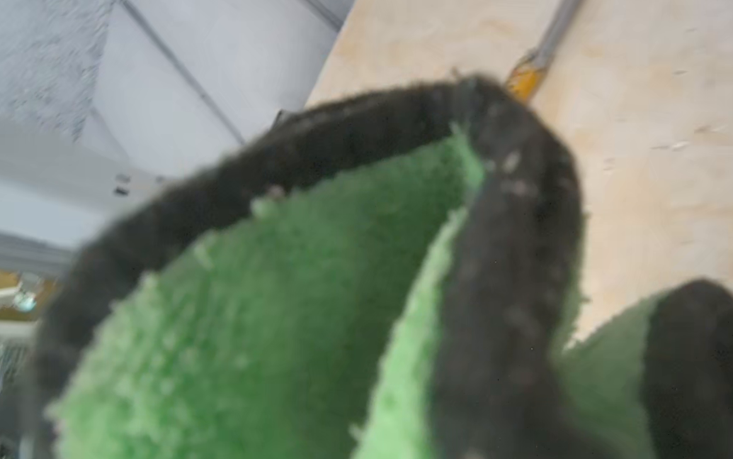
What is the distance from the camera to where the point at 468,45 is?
410 mm

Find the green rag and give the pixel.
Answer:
(281, 384)

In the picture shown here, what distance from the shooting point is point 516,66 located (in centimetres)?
34.1

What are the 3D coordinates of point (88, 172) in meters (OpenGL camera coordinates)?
(-0.169, 0.032, -0.326)

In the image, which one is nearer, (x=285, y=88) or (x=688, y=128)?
(x=688, y=128)

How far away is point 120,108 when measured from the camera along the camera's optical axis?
0.65m

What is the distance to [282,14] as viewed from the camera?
0.63m

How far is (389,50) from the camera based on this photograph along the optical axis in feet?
1.68

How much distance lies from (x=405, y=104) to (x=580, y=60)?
29.7 cm

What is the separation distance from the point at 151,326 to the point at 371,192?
0.03 m

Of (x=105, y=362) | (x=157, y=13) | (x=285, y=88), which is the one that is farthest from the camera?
(x=285, y=88)

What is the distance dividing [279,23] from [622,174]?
0.49m

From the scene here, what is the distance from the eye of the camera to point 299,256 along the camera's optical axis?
58mm

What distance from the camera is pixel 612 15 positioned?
0.976 feet

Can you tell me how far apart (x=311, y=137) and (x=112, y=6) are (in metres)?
0.62

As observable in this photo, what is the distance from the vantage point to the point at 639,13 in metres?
0.28

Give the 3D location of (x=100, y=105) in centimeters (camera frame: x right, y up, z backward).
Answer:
(-31.5, 13.8, -63.9)

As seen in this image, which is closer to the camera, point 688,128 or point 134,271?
point 134,271
